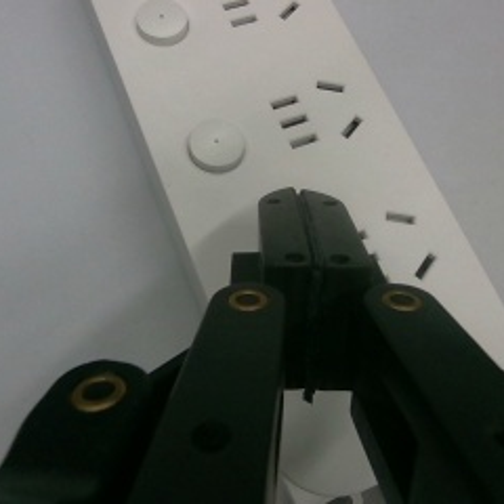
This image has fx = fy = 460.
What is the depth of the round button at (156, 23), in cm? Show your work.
Real size ≈ 1.4 cm
Opposite edges: (137, 23), (187, 23)
Size in pixels = 187 - 137 = 50 px
Distance = focal length · real size / size in pixels = 460 · 1.4 / 50 = 12.9 cm
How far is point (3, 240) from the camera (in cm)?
13.6
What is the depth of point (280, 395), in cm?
6.3
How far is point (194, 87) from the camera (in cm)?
12.3
